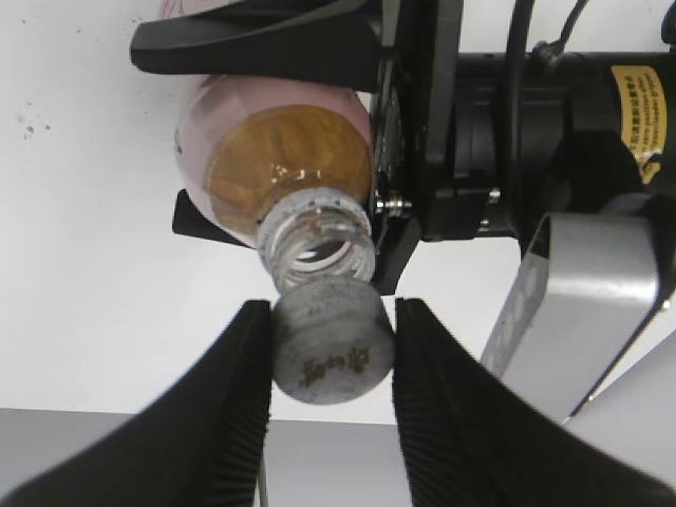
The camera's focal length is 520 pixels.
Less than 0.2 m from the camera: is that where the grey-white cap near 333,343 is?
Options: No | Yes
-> Yes
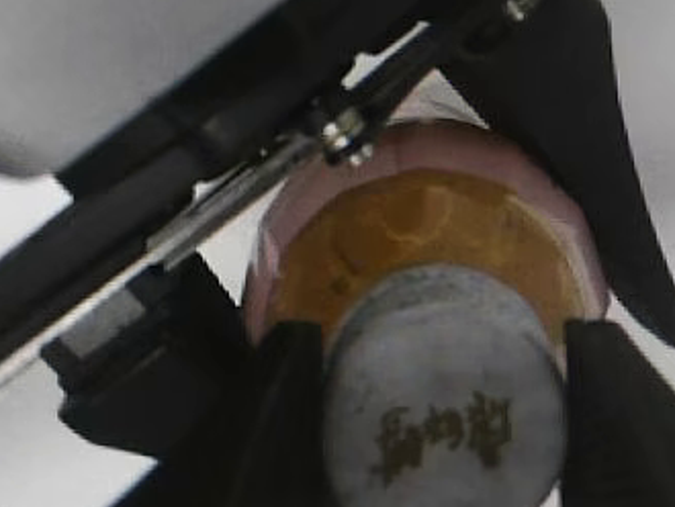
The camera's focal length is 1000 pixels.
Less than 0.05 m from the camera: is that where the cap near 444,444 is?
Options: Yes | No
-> No
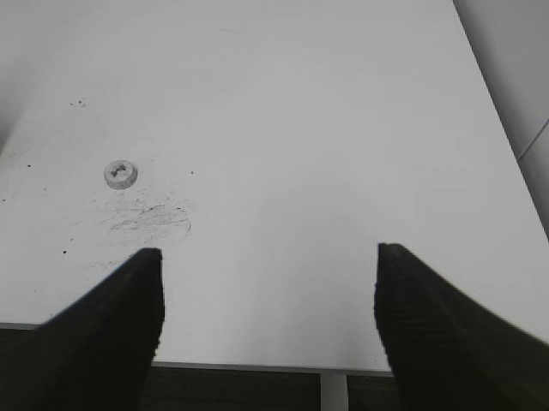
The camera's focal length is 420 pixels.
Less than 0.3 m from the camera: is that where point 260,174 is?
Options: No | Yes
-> No
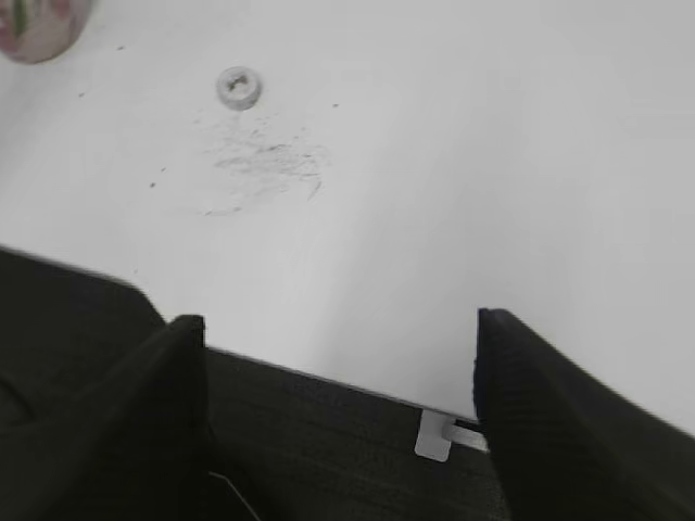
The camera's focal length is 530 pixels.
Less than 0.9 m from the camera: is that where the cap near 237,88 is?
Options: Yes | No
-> Yes
